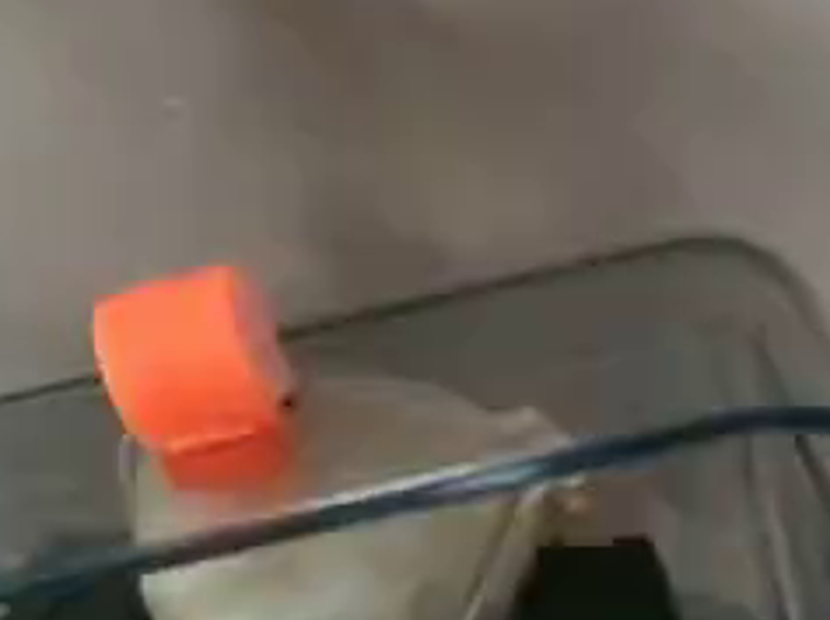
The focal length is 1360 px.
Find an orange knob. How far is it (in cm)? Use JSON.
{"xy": [187, 355], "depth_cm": 13.5}
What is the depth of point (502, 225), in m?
0.209
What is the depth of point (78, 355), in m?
0.220
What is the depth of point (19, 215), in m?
0.210
